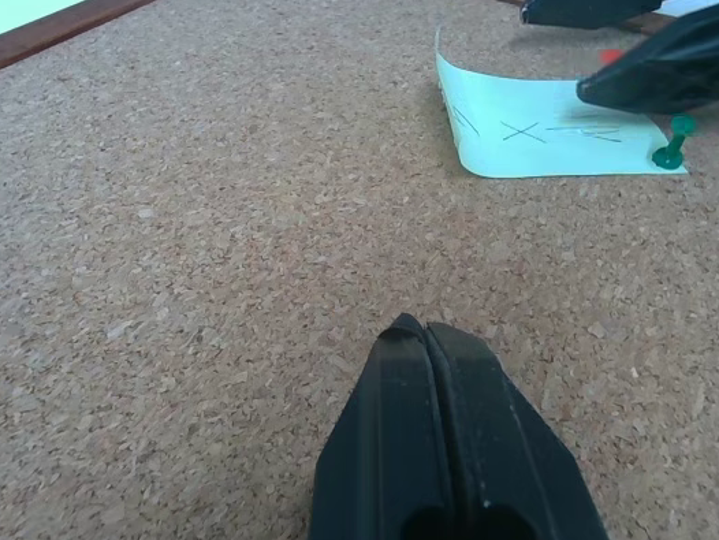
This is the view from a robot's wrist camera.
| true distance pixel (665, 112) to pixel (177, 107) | 14.8 centimeters |
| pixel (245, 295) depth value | 11.6 centimeters |
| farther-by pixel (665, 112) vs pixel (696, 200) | 2.2 centimeters |
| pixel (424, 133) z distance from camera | 15.8 centimeters |
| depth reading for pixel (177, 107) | 16.8 centimeters |
